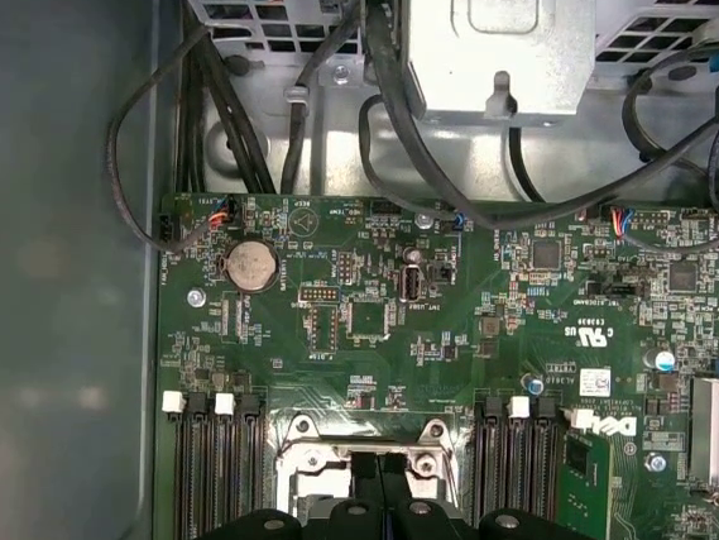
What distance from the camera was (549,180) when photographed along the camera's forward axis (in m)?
0.225

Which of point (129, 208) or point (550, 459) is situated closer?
point (129, 208)

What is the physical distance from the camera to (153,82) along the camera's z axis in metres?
0.183

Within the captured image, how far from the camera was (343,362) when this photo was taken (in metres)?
0.209

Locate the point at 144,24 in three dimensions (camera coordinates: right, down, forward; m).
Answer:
(-0.085, -0.097, 0.196)

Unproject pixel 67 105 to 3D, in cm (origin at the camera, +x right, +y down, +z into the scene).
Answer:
(-8.6, -4.8, 14.6)

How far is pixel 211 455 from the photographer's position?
205mm

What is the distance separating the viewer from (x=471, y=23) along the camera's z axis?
5.10 inches

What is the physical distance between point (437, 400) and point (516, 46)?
0.137 metres

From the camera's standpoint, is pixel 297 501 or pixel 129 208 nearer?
pixel 129 208

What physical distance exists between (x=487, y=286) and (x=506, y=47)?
0.104 meters

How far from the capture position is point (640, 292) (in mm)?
211

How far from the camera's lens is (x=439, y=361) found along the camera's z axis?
0.210 meters

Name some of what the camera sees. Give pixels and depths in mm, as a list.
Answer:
- round silver coin battery [250, 266]: 204 mm

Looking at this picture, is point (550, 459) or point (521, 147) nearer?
point (550, 459)

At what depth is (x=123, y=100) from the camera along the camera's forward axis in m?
0.181

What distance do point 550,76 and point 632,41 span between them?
0.100m

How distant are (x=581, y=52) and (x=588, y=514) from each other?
6.23 inches
